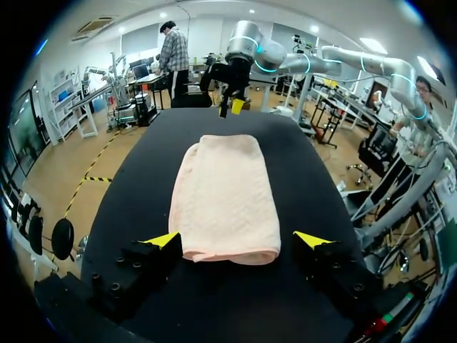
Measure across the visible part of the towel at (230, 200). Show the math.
Actual size ≈ 21.1 cm
Edges: (171, 200), (273, 200)
Size in pixels = 273 − 171 = 102 px
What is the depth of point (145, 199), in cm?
30.6
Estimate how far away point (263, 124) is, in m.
0.607
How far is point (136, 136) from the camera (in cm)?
166.1
